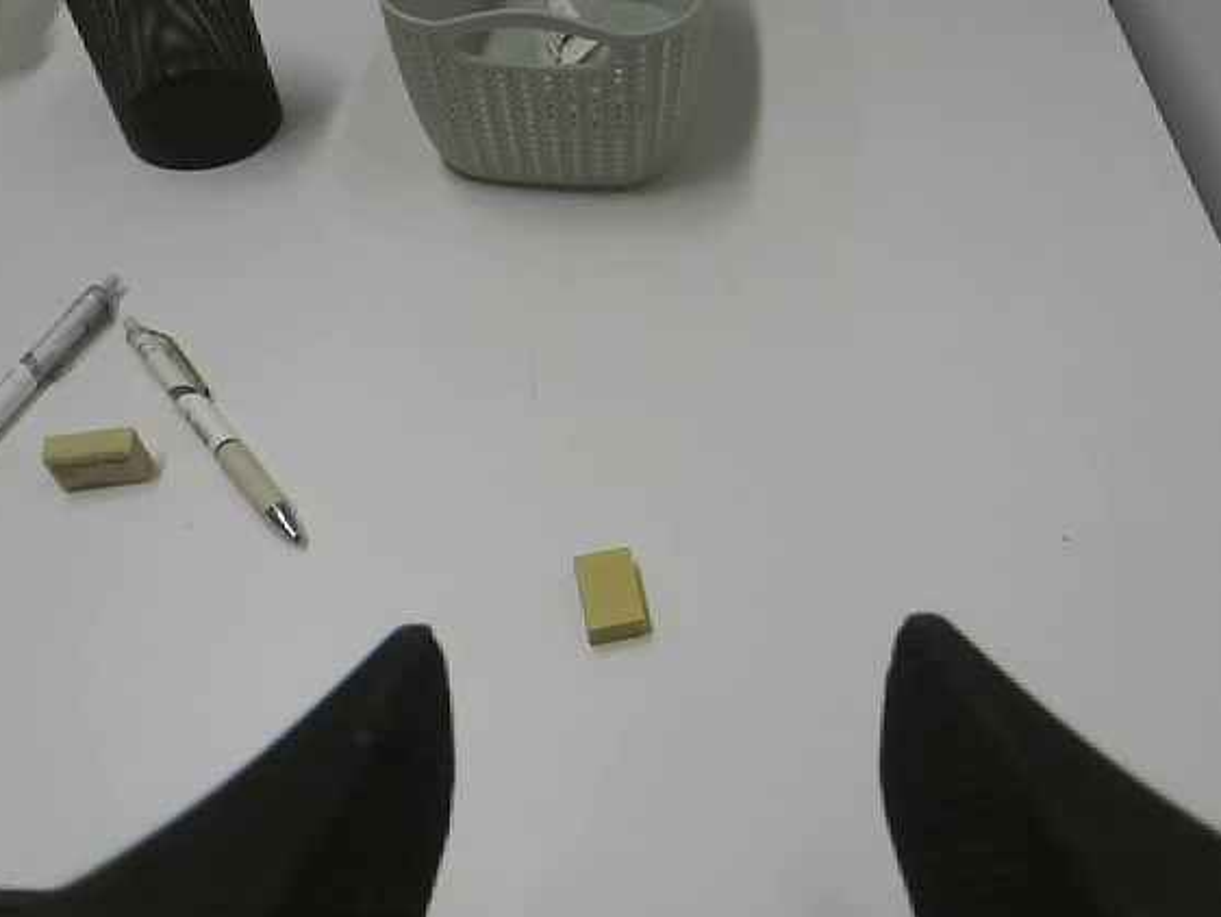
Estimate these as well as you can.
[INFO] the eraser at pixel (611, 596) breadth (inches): 0.9
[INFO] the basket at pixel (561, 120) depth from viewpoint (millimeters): 488
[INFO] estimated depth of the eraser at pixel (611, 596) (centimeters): 37.5
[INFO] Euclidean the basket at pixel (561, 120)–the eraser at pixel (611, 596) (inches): 9.3
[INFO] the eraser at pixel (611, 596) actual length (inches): 1.3
